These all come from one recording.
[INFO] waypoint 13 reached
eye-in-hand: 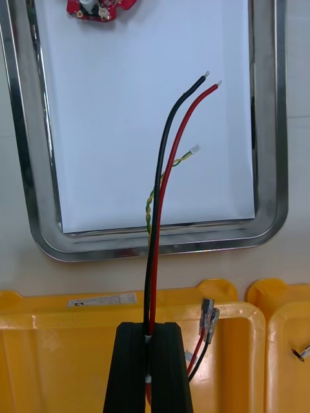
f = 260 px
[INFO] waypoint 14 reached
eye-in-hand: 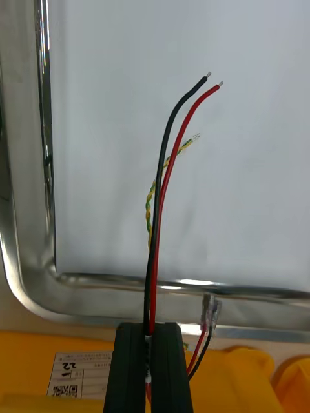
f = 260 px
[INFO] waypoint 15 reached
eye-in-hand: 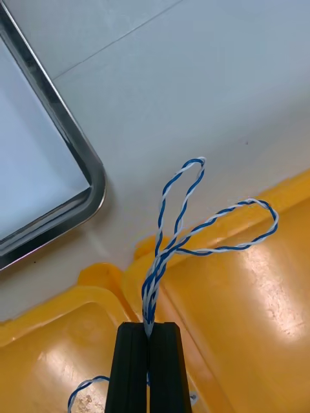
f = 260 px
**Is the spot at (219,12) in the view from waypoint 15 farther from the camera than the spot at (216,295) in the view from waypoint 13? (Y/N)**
N

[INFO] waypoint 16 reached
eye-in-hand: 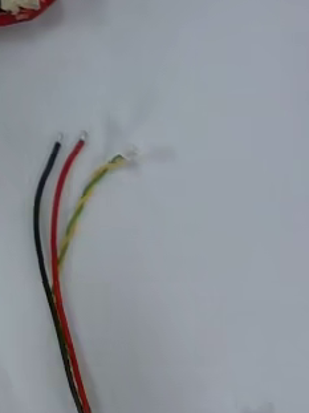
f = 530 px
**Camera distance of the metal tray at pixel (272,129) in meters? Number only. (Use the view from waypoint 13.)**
0.247

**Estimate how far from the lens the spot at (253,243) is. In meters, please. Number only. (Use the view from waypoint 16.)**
0.167

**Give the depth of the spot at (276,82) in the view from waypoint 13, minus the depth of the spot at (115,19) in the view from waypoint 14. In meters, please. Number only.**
0.106

